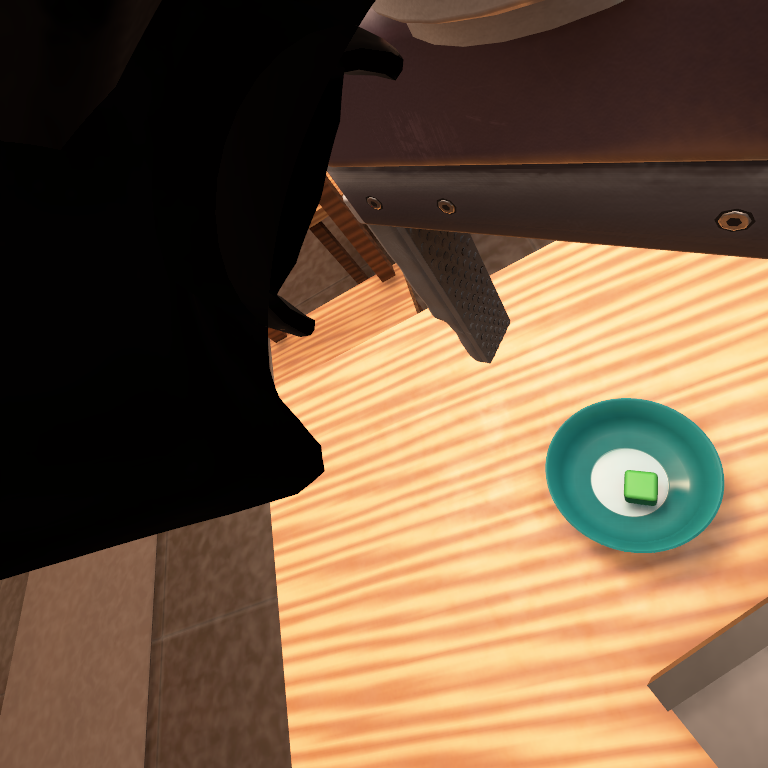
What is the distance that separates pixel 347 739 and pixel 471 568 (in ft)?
0.754

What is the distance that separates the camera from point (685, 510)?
41.3 cm

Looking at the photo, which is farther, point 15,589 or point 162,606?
point 15,589

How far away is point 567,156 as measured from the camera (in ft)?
0.224

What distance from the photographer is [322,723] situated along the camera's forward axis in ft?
1.658

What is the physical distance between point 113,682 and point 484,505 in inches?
74.55

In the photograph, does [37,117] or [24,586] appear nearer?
[37,117]

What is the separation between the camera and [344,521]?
23.48 inches

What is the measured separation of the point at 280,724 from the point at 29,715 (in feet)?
4.198

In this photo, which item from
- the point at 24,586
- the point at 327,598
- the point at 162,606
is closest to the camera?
the point at 327,598

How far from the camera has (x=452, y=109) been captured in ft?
0.231

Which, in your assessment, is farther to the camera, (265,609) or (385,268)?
(265,609)

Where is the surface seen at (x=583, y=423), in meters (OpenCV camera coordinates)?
(0.210, 0.042, 0.466)

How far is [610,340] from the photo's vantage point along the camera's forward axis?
1.728 feet

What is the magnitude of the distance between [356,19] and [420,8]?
0.047 metres

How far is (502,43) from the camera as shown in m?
0.057

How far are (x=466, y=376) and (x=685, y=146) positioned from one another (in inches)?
21.46

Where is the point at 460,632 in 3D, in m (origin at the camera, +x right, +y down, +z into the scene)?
(0.082, 0.267, 0.476)

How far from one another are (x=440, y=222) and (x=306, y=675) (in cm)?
59.4

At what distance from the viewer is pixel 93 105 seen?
15 millimetres

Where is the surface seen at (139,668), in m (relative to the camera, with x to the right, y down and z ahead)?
(-0.905, 1.053, 1.639)

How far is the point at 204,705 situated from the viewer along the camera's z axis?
1463mm

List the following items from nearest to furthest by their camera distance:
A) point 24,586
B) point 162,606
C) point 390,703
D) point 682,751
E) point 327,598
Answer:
point 682,751 → point 390,703 → point 327,598 → point 162,606 → point 24,586
